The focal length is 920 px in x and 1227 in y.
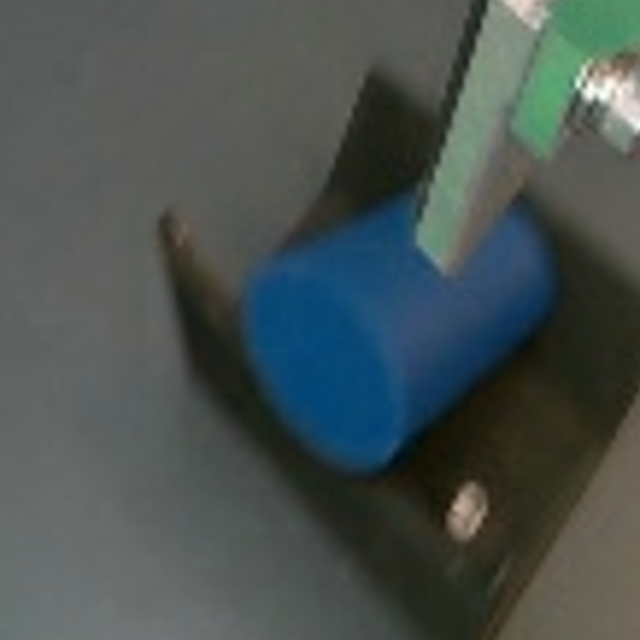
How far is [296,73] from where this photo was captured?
39.0 centimetres

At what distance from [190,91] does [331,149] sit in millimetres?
65

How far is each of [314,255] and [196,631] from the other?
0.360ft

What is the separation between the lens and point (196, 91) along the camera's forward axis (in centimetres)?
38.8

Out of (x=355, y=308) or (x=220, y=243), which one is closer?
(x=355, y=308)

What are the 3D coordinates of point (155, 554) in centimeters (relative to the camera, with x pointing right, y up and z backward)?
(-5.6, -5.9, -31.5)

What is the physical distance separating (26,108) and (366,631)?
215mm

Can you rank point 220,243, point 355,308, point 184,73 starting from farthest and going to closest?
1. point 184,73
2. point 220,243
3. point 355,308

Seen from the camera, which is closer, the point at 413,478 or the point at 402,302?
the point at 402,302

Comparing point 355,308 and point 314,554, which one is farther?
point 314,554

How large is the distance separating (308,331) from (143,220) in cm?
13.4

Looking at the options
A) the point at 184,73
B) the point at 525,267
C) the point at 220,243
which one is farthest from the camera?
the point at 184,73

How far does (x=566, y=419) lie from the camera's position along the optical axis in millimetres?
325

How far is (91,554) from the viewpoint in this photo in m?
0.314

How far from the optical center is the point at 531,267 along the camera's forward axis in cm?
30.9

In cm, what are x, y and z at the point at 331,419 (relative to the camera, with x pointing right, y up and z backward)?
(0.2, -1.9, -25.3)

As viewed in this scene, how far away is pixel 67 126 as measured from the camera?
15.02 inches

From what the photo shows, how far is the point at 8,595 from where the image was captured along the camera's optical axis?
1.011 ft

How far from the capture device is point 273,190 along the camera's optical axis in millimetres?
369

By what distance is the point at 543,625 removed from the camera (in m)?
0.308

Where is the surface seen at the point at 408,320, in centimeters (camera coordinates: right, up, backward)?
(2.2, 0.1, -25.0)

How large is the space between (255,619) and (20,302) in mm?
129
